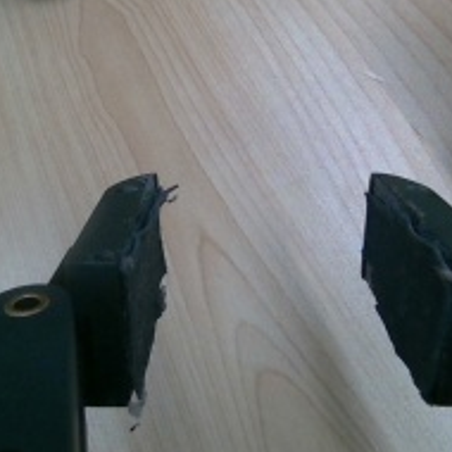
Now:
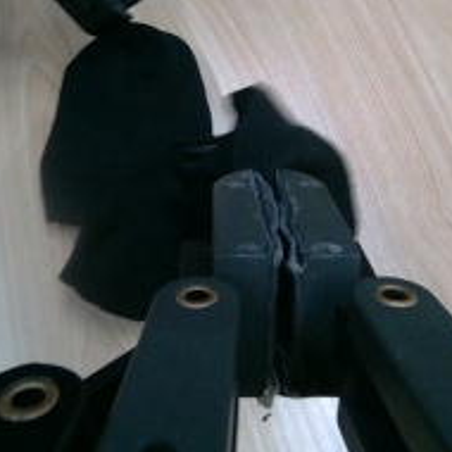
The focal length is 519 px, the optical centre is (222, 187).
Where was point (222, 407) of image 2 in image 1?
on the gripper
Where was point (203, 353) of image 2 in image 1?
on the gripper
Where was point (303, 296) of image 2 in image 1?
on the gripper
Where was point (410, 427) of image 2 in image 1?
on the gripper
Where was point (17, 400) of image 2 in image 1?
on the gripper
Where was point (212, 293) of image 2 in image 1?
on the gripper
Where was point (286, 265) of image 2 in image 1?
on the gripper
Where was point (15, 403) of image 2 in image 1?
on the gripper
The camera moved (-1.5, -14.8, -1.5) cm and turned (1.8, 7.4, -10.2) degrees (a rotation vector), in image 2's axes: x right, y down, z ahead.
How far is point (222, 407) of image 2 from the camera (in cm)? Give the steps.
Match in image 1: it moves with the camera, so can't triangulate
Estimated depth ≈ 5.3 cm
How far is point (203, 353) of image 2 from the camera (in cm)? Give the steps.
Match in image 1: it moves with the camera, so can't triangulate
Estimated depth ≈ 6.0 cm
